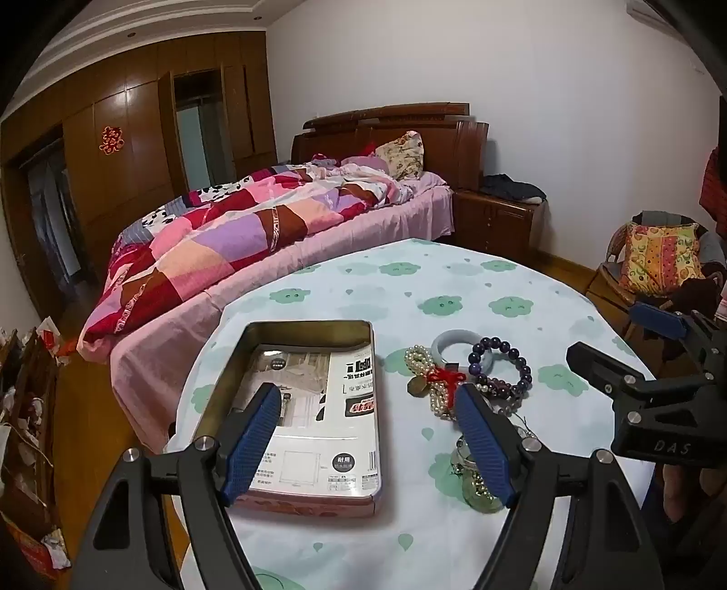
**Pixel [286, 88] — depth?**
about 2.42 m

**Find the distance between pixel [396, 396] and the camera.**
about 0.27 m

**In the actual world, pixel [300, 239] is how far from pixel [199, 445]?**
about 1.03 m

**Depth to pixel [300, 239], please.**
about 1.03 m

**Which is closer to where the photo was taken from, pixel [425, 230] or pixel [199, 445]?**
pixel [199, 445]

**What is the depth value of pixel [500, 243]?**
about 1.50 m

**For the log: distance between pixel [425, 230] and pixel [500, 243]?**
about 0.48 m

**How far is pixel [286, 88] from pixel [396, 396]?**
about 3.62 m

